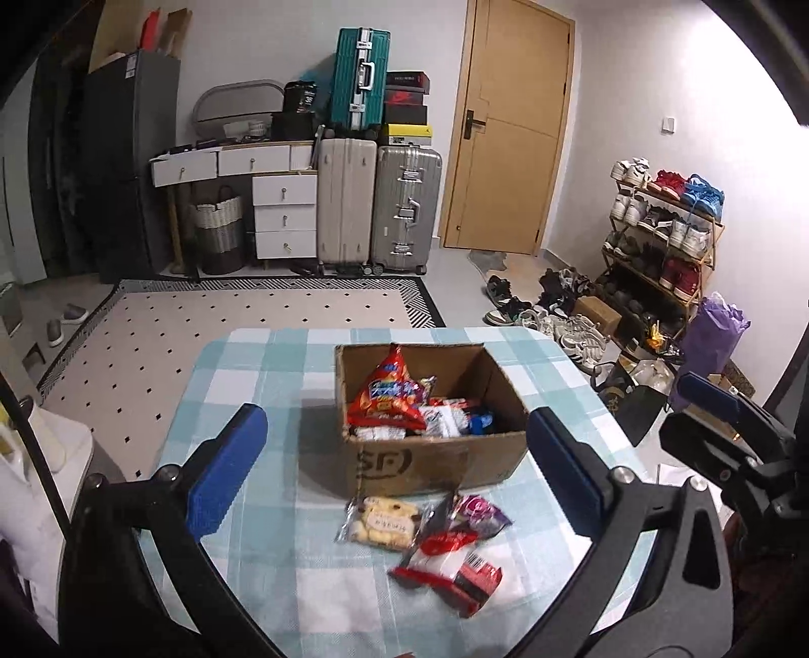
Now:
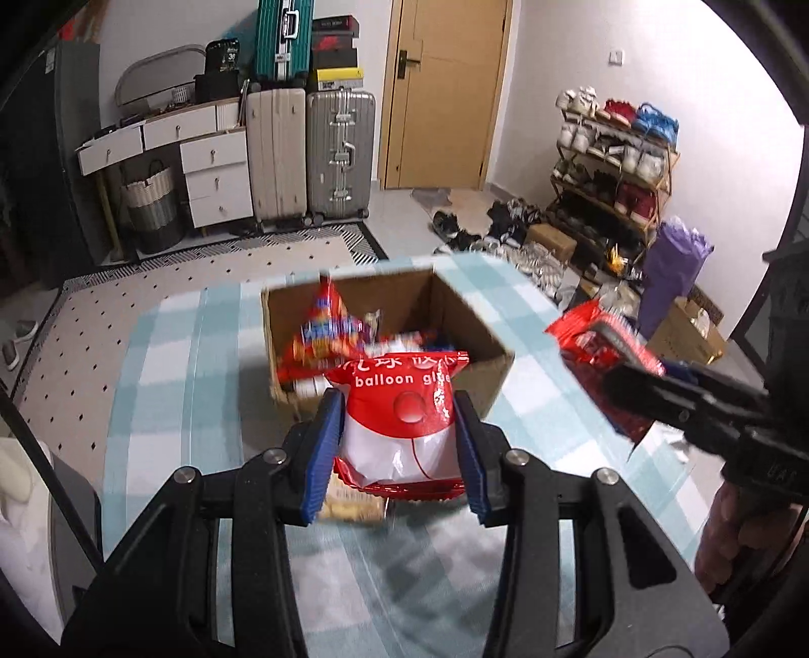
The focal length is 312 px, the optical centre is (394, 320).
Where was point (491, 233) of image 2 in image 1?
[541, 302]
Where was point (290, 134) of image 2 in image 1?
[359, 184]
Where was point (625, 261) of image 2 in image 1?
[664, 337]
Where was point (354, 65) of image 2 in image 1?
[424, 122]
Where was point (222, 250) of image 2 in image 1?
[282, 285]
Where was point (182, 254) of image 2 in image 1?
[242, 282]
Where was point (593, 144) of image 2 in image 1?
[644, 217]
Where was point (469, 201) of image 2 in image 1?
[523, 267]
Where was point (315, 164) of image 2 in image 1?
[381, 217]
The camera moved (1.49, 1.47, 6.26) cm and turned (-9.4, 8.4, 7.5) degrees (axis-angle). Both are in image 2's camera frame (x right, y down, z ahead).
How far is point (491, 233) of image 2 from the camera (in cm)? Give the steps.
Same point in image 1: (541, 302)
Lens distortion: too large to triangulate
Depth ≈ 161.0 cm
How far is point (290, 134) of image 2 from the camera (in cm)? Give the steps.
Same point in image 1: (359, 184)
Lens distortion: too large to triangulate
Depth ≈ 129.4 cm
